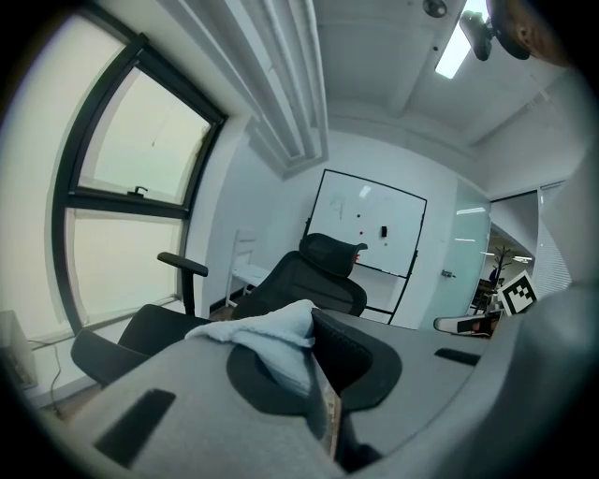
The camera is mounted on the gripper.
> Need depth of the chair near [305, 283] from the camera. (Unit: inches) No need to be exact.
around 21in
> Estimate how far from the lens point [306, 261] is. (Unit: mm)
around 629mm
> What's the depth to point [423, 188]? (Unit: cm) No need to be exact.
around 147cm
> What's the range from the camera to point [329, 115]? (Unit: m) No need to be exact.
around 1.76m
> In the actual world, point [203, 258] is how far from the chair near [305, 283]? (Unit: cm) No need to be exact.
around 85cm
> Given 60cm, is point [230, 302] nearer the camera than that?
no
